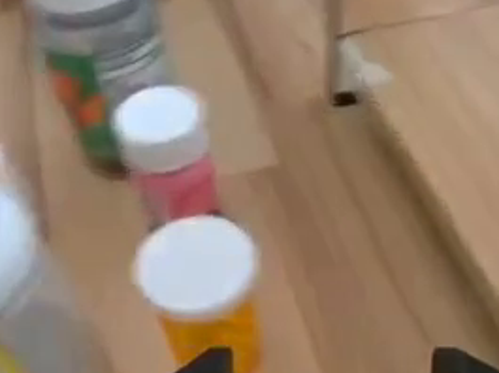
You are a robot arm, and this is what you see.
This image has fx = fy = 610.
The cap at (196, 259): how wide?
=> 4.5cm
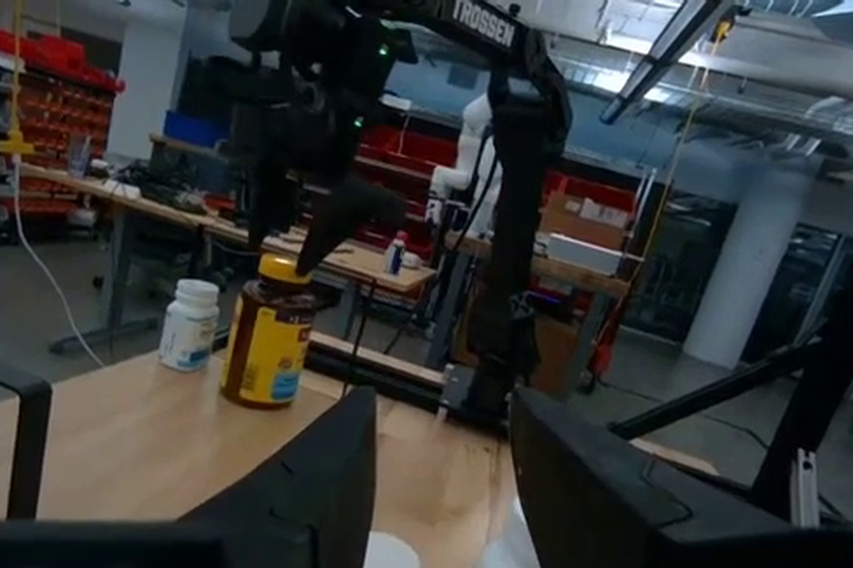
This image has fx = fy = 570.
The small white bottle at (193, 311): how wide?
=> 5.0cm
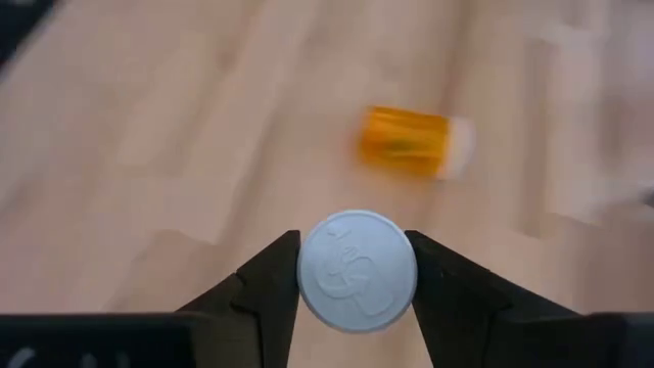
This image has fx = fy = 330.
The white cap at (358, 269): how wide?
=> 3.3cm
